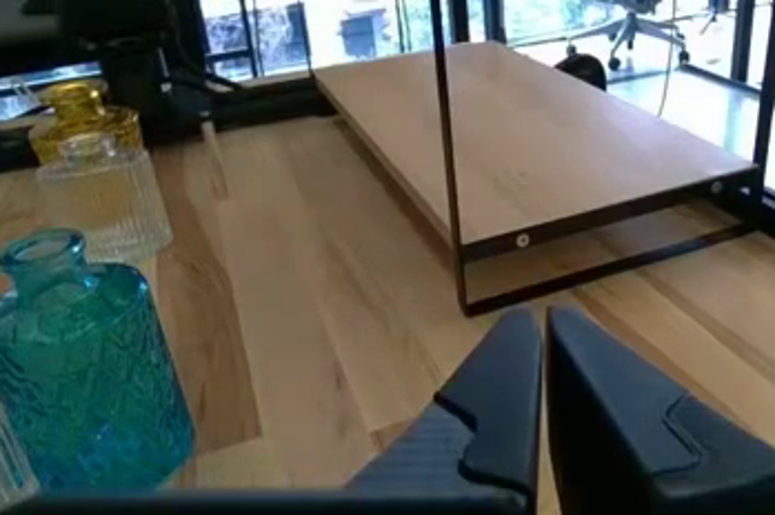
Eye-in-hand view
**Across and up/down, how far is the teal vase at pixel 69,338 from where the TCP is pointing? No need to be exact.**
16cm to the left, 8cm down

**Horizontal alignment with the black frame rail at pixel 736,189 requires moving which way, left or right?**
right

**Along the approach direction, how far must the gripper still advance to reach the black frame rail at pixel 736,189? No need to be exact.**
34cm

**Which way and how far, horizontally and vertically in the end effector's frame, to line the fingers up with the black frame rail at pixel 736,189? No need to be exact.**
16cm to the right, 9cm down

